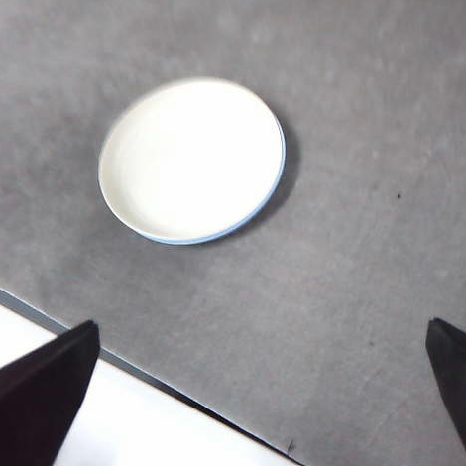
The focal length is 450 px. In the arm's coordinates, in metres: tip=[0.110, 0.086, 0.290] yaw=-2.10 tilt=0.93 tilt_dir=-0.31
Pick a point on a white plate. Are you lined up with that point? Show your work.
White plate: pixel (191, 163)
Where the gripper would land, going straight down: (359, 436)
Offset right in the picture ≈ -0.158 m
Offset up in the picture ≈ 0.283 m
Picture right, in the arm's axes = (cos(yaw), sin(yaw)) = (cos(-2.10), sin(-2.10)) = (-0.505, -0.863)
Picture up, in the arm's axes = (-sin(yaw), cos(yaw)) = (0.863, -0.505)
Move = offset right × picture right + offset up × picture up = -0.158 × (-0.505, -0.863) + 0.283 × (0.863, -0.505) = (0.324, -0.007) m
New position = tip + move = (0.110, 0.086) + (0.324, -0.007) = (0.434, 0.079) m
Length of the move = √(0.324² + (-0.007)²) = 0.324 m
Lined up (within 0.02 m)? 0.324 ≥ 0.02, so no
